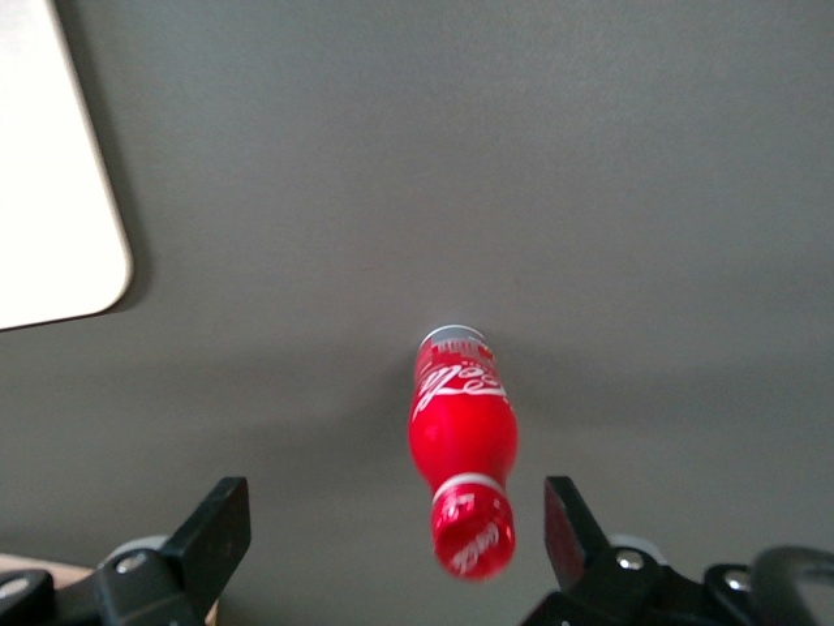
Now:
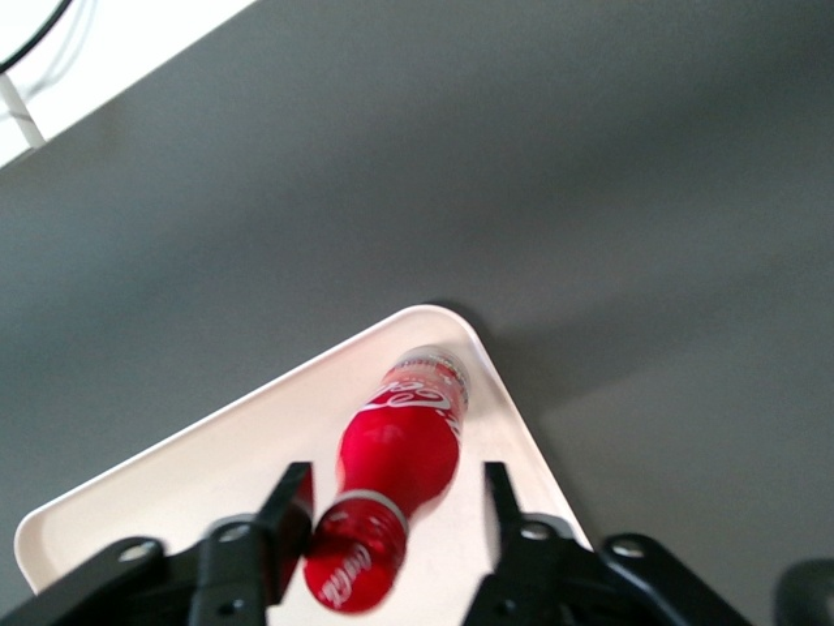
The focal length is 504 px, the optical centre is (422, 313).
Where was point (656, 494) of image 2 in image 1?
[179, 151]
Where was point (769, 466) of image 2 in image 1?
[291, 152]
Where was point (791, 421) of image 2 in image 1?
[320, 112]
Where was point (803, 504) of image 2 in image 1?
[312, 199]
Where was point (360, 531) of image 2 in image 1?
moved
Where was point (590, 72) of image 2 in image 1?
out of view
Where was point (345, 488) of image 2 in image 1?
moved
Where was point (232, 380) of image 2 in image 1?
out of view
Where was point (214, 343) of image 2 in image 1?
out of view
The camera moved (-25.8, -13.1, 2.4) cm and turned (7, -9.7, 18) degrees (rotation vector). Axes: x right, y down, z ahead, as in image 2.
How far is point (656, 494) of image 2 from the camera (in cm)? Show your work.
Match in image 1: (179, 151)
Lens distortion: small
With the camera's turn undone = (179, 151) rotated by (-7, 9.7, -18) degrees = (255, 287)
Disparity in x = 255 - 656 = -401 px
Pixels from centre = 255 - 422 = -167 px
Depth = (focal length * move right - pixels from centre * move ahead) / disparity = (504 * (-25.8) - (-167) * 2.4) / (-401) = (-13003.2 - (-400.8)) / (-401) = -12602.4 / (-401) = 31.4 cm
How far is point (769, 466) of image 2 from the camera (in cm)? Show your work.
Match in image 1: (291, 152)
Lens distortion: small
With the camera's turn undone = (291, 152) rotated by (-7, 9.7, -18) degrees = (349, 253)
Disparity in x = 349 - 769 = -420 px
Pixels from centre = 349 - 422 = -73 px
Depth = (focal length * move right - pixels from centre * move ahead) / disparity = (504 * (-25.8) - (-73) * 2.4) / (-420) = (-13003.2 - (-175.2)) / (-420) = -12828 / (-420) = 30.5 cm
